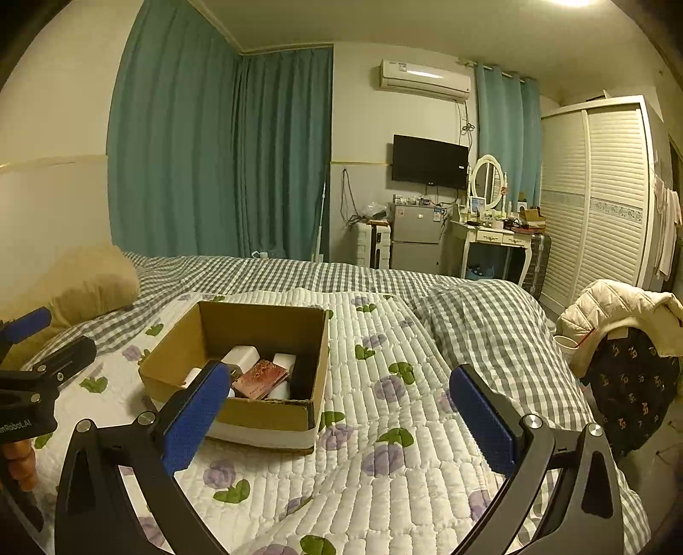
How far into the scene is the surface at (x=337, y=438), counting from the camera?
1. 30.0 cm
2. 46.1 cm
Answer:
1. 30.0 cm
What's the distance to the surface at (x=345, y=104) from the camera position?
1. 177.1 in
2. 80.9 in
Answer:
2. 80.9 in
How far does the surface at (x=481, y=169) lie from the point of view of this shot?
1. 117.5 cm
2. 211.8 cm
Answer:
2. 211.8 cm
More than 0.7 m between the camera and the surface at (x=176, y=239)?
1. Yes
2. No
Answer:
1. Yes
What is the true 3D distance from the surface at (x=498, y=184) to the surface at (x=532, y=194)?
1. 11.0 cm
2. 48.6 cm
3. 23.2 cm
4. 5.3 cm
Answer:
2. 48.6 cm
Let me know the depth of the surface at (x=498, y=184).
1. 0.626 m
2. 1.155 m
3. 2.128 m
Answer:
3. 2.128 m
